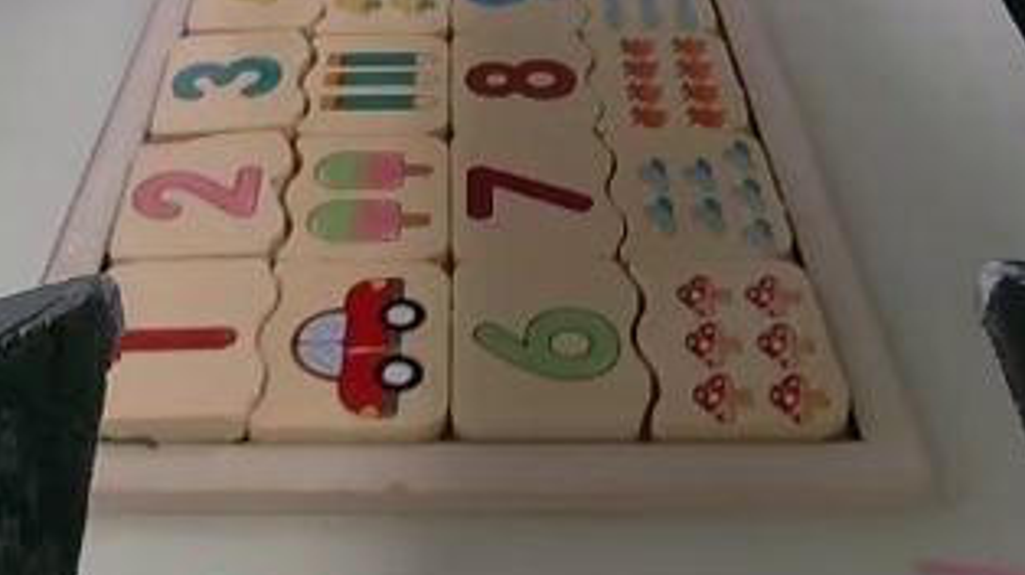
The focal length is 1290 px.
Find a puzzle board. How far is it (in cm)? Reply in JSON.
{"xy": [452, 204], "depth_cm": 21.9}
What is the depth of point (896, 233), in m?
0.217
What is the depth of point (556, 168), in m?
0.226
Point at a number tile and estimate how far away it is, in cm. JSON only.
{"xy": [546, 325], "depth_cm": 19.3}
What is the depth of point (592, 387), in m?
0.183
